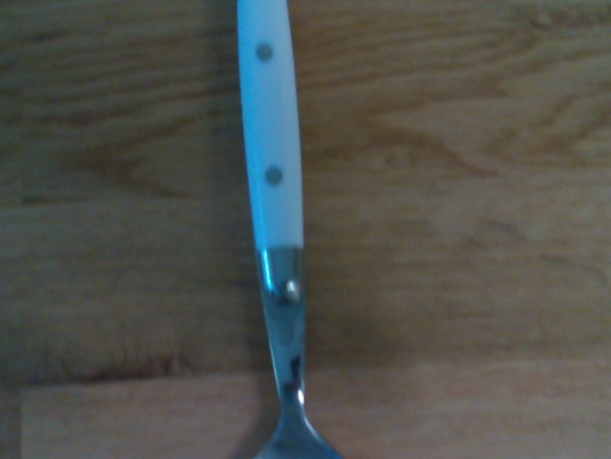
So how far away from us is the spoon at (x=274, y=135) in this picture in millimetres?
~200 mm
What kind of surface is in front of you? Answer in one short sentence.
It is a brown wooden surface with visible grain.
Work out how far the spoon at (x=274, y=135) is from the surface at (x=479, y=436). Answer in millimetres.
~101 mm
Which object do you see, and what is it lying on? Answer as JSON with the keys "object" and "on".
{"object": "utensil with a white handle", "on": "wooden surface"}
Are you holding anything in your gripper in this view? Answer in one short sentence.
No gripper is visible in this view, and the only item in sight is lying on the surface.
